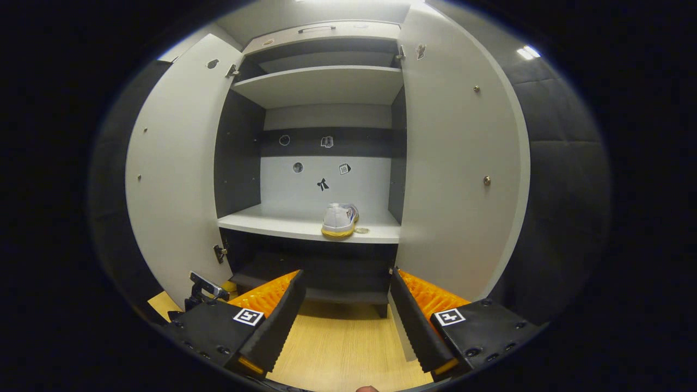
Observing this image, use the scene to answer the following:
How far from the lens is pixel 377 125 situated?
22.01 inches

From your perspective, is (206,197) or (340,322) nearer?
(206,197)

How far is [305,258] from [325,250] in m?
0.095

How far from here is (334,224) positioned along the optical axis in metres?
0.337

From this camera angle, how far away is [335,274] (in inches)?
18.88

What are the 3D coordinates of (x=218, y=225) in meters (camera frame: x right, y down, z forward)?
(-0.348, 0.075, 0.355)

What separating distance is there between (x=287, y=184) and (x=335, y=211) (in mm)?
353

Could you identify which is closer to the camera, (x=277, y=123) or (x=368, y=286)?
(x=368, y=286)

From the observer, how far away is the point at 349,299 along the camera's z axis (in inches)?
14.43

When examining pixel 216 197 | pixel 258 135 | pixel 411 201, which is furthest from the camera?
pixel 258 135

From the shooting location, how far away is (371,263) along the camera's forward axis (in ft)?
1.812

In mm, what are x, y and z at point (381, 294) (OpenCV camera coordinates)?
(82, 278, 383)

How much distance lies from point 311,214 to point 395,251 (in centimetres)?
28.7

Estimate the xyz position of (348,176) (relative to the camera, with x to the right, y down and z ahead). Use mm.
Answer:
(-7, -92, 598)

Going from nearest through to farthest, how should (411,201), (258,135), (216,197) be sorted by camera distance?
(411,201) < (216,197) < (258,135)

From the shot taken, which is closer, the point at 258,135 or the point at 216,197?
the point at 216,197

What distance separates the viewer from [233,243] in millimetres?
419

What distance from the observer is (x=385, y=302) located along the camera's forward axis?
0.351m

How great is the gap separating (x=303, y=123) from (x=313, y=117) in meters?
0.044

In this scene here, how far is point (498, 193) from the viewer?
9.1 cm

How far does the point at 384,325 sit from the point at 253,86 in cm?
88.2

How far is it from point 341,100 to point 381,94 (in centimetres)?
14.8

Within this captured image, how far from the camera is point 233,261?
40.3 cm
